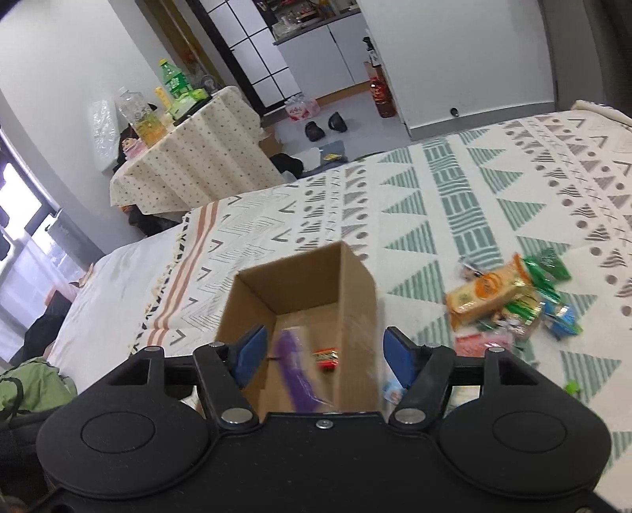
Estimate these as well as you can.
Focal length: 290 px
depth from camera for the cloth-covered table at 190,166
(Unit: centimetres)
78.9
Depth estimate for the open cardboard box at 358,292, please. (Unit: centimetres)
28.0
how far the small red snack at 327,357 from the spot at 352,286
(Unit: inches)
3.7
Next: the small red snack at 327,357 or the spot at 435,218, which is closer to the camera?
small red snack at 327,357
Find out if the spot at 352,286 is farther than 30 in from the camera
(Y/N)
N.
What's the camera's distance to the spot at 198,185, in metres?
0.845
